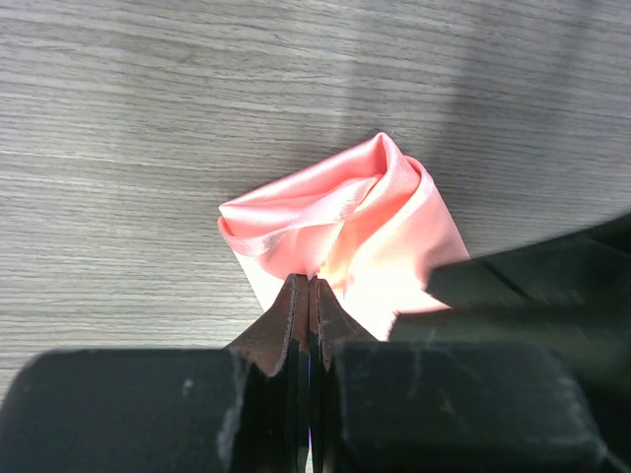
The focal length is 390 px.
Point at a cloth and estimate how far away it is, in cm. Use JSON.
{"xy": [360, 221], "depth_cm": 15.6}
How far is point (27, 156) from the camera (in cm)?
14.2
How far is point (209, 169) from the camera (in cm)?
15.6
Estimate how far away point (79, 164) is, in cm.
14.6
